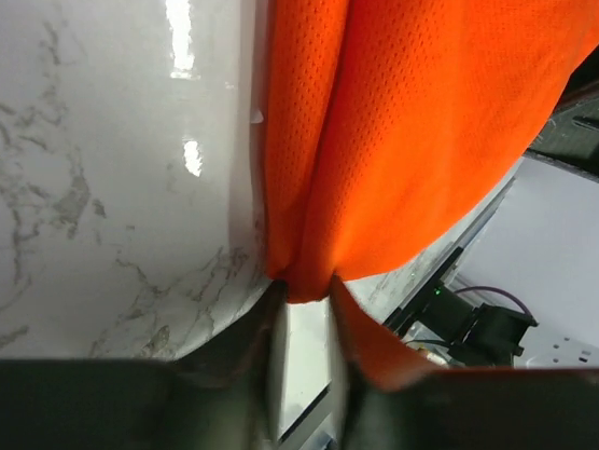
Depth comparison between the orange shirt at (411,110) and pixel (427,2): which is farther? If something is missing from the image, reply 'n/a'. The orange shirt at (411,110)
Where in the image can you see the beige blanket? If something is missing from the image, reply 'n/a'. n/a
